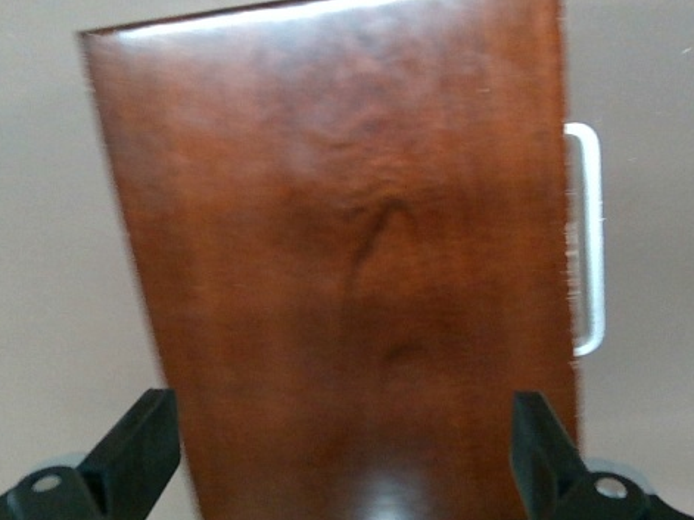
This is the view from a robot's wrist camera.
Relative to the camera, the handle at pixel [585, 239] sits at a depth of 54.0 centimetres.
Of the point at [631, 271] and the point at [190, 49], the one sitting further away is the point at [631, 271].
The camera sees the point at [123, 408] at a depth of 60.6 centimetres.
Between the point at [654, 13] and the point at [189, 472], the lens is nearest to the point at [189, 472].
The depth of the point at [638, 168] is 51.8 centimetres.
